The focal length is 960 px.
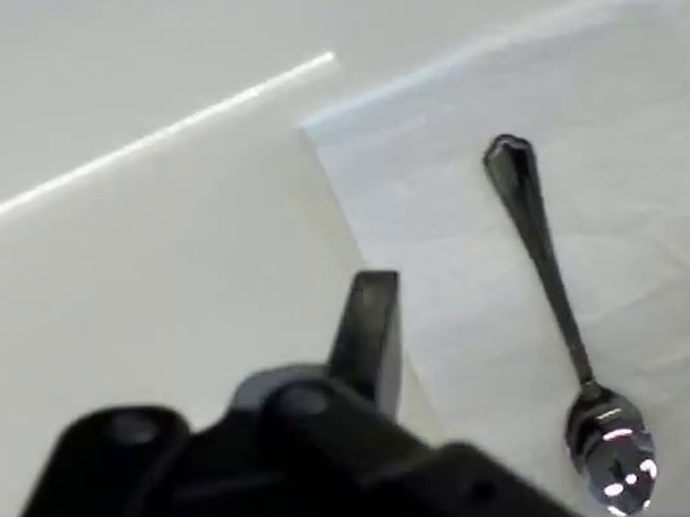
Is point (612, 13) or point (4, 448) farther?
point (4, 448)

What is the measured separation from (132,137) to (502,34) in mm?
144

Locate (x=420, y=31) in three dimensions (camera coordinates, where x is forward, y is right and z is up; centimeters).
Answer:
(35.0, 2.8, 8.4)

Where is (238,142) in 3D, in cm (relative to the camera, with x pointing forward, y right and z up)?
(37.0, -3.9, 4.4)

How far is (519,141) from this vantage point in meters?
0.36

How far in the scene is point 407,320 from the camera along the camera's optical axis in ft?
1.28

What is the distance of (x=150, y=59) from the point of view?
0.36 metres

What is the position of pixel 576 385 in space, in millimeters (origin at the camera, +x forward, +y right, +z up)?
(395, 97, -54)

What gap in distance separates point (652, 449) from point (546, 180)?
0.422 feet

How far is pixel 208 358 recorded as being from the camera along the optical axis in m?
0.40

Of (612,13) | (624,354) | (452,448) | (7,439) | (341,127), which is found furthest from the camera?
(7,439)

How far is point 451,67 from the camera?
35.2 centimetres

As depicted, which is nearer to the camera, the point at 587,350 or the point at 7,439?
the point at 587,350

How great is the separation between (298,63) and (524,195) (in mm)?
99

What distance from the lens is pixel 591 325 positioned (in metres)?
0.39

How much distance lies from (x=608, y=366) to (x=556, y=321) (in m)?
0.03

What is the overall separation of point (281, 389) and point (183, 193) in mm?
269

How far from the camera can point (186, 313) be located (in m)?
0.40

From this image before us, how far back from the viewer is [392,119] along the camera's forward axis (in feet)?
1.18

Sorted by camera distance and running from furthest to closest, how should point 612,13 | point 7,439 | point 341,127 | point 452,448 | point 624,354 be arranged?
point 7,439, point 624,354, point 341,127, point 612,13, point 452,448

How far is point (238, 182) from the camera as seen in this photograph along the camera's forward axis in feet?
1.23

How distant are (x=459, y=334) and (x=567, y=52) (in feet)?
0.40

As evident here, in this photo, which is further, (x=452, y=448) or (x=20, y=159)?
(x=20, y=159)
